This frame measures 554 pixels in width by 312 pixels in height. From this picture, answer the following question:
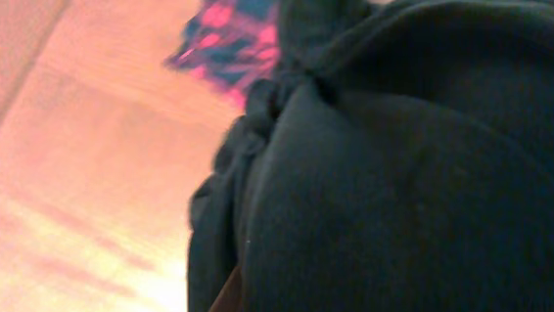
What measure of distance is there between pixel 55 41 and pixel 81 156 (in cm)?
19.9

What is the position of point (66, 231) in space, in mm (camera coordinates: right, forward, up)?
(-284, 422, -102)

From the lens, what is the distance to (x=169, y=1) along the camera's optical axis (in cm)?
49.1

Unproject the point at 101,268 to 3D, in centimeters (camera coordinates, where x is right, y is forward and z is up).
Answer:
(-22.8, 40.6, -14.6)

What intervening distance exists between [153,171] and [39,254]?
187mm

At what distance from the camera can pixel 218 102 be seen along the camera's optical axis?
17.53 inches

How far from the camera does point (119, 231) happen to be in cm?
41.5

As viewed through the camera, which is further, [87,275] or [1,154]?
[1,154]

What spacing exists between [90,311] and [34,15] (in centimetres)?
43.5

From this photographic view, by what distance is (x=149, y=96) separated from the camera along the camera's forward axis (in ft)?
1.500

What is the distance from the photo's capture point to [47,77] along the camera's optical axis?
480mm

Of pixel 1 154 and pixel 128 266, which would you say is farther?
pixel 1 154

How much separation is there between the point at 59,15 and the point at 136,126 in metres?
0.238

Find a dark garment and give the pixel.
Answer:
[410,180]

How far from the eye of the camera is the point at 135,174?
0.432m

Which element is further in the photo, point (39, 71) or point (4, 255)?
point (39, 71)

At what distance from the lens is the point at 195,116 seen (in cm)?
44.4

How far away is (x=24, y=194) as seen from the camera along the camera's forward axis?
44.0 cm
